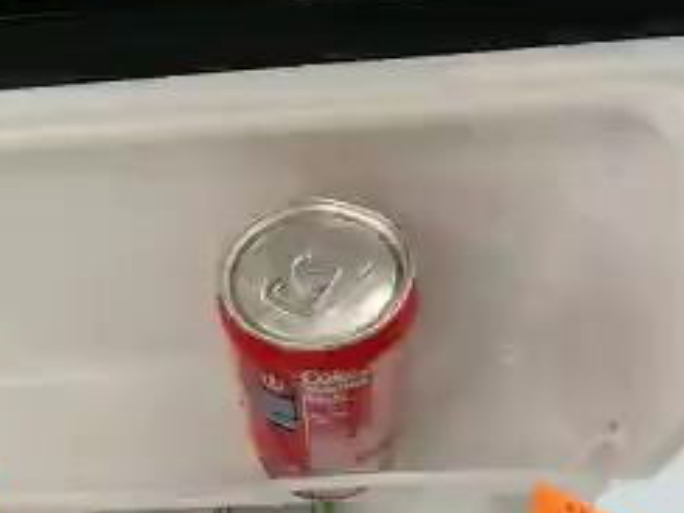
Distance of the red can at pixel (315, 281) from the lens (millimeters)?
181 mm
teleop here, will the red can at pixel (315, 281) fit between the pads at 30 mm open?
no
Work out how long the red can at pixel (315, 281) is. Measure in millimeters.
88 mm
